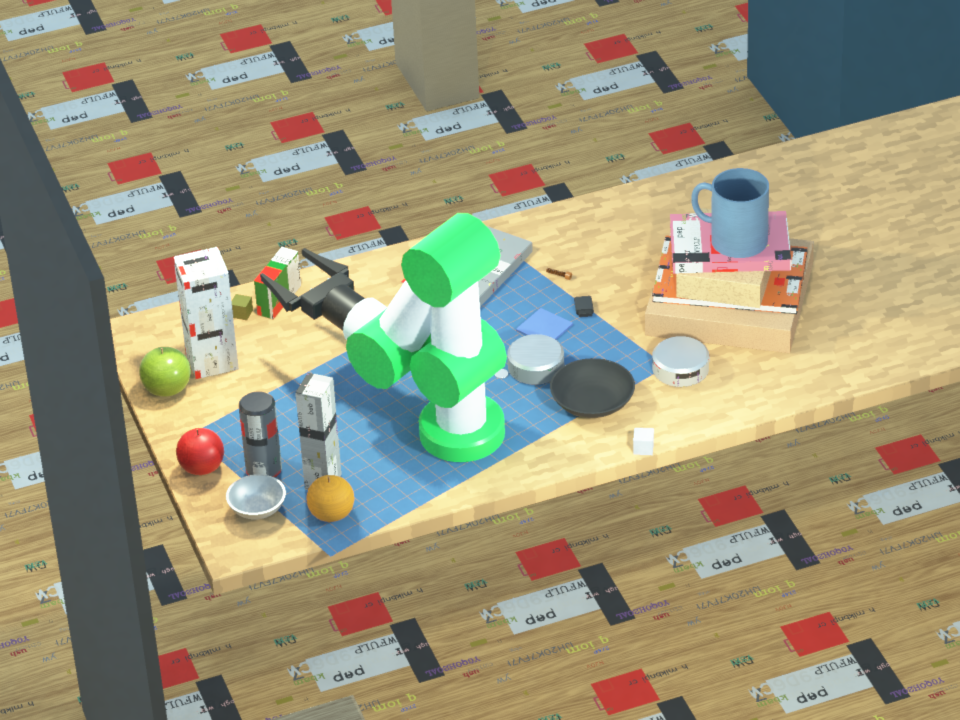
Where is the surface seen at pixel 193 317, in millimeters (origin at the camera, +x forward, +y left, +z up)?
(4908, 427, 63)

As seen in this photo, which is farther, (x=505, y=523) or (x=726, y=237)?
(x=505, y=523)

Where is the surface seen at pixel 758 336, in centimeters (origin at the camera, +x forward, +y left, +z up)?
(497.0, -42.0, 3.5)

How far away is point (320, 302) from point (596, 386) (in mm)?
434

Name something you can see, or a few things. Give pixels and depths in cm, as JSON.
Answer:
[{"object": "tile", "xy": [544, 324], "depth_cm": 504.5}, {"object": "box", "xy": [318, 428], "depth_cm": 469.4}]

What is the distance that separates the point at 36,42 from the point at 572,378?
2.577 m

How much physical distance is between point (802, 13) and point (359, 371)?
204.5cm

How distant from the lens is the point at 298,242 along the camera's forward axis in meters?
6.575

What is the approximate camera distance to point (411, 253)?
15.145ft

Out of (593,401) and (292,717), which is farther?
(593,401)

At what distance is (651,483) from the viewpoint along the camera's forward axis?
5991 mm

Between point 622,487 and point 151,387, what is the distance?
131.5 cm

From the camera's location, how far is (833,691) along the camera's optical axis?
18.294ft

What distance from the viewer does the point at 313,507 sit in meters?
4.700

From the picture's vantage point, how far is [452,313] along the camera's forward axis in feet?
15.312

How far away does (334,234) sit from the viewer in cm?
659.0

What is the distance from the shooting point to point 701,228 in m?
5.023

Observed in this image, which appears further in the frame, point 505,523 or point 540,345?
point 505,523
